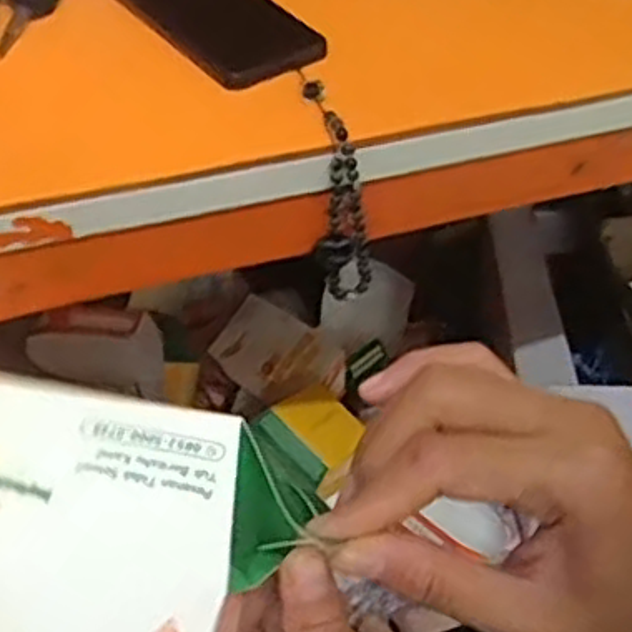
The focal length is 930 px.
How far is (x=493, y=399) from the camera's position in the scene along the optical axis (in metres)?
0.244

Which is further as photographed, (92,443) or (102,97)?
(102,97)

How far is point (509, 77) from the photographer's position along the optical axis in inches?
27.91

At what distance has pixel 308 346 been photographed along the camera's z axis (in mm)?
1154

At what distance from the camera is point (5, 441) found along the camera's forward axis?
10.33 inches

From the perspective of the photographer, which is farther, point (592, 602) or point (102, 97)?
point (102, 97)

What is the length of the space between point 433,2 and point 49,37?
276 millimetres

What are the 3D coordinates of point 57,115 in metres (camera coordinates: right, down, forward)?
(-0.156, -0.121, 0.589)

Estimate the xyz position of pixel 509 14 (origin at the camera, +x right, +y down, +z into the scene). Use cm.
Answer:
(14.3, -22.1, 69.1)

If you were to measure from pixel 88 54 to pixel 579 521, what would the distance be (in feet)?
1.640

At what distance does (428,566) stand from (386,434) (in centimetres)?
3.6

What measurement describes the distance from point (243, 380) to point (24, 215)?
703 millimetres

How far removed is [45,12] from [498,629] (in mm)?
547

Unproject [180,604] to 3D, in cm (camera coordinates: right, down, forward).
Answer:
(-3.4, 7.2, 23.3)

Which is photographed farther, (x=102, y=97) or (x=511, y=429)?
(x=102, y=97)

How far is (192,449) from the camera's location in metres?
0.252

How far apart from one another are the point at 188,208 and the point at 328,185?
8.2 cm

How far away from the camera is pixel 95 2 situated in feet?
2.158

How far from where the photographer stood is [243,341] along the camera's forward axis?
1170mm

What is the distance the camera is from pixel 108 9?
654 mm

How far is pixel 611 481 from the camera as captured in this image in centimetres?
24.0
